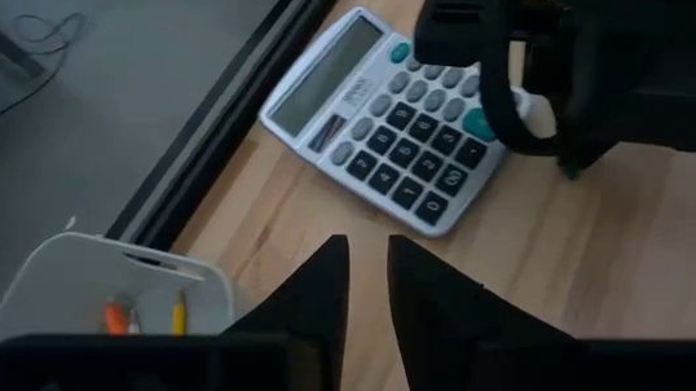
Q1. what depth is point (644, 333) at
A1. 0.205 metres

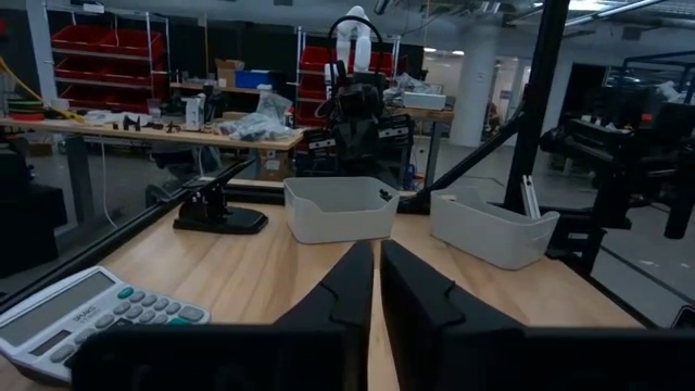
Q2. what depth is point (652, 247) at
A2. 2.965 metres

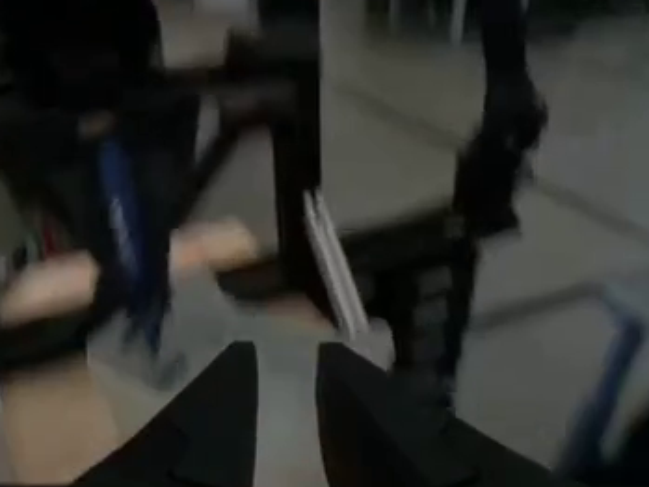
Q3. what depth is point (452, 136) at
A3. 3.357 metres

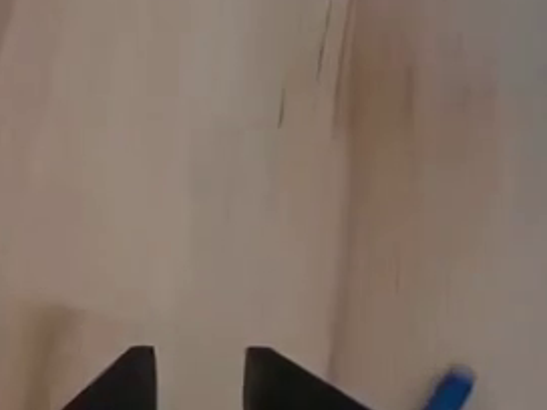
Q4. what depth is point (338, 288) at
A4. 0.191 metres

